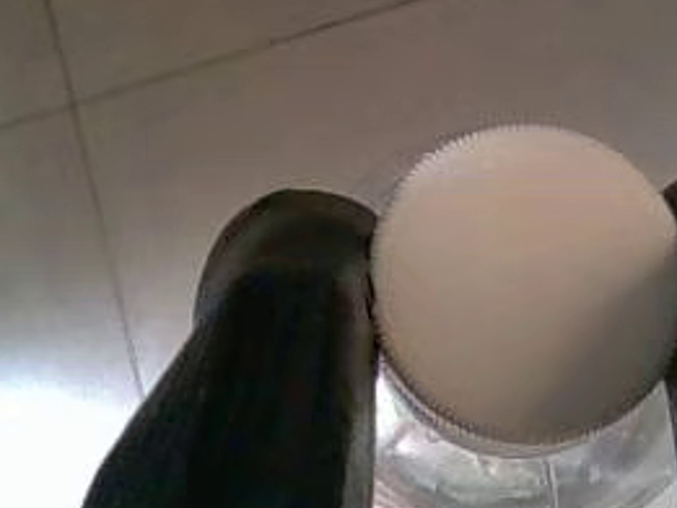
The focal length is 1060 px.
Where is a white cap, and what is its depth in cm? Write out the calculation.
Location: (525, 244)
Edge pixels: (527, 128), (527, 452)
Span in the image = 452 - 128 = 324 px
Actual span ≈ 2.7 cm
Depth = focal length * actual span / span in the image = 1060 * 2.7 / 324 = 8.8 cm
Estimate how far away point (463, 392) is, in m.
0.09
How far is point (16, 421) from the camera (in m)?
0.73
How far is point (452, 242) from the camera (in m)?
0.09
